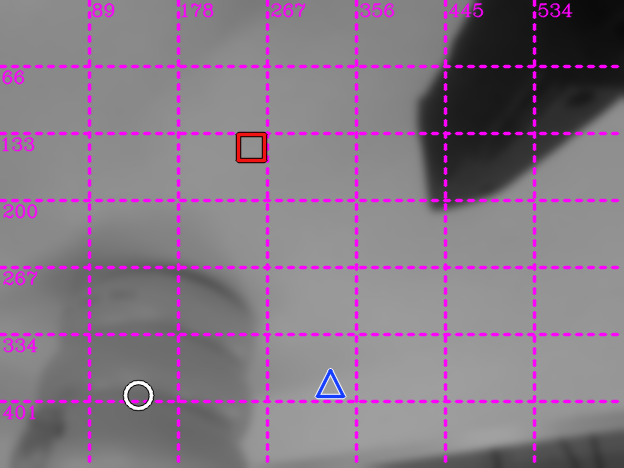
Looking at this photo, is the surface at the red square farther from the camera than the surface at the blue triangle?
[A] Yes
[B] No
B
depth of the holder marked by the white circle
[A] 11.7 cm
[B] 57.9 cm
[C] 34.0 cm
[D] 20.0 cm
D
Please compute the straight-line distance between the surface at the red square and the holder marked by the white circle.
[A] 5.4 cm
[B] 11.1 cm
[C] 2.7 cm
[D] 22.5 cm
B
